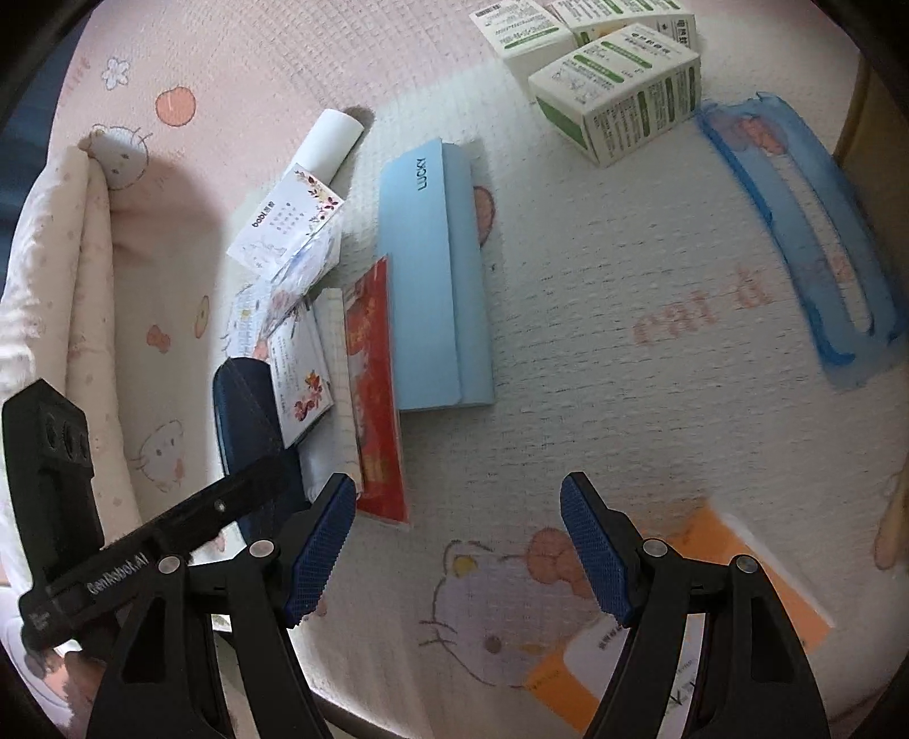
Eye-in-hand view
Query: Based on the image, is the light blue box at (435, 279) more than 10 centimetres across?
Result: No.
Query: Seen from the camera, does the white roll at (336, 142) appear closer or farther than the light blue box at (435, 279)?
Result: farther
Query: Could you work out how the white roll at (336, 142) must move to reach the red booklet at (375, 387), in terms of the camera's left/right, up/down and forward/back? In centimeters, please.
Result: right by 6.1, then down by 20.7, then back by 5.6
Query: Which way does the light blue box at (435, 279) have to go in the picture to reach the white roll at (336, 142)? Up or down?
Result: up
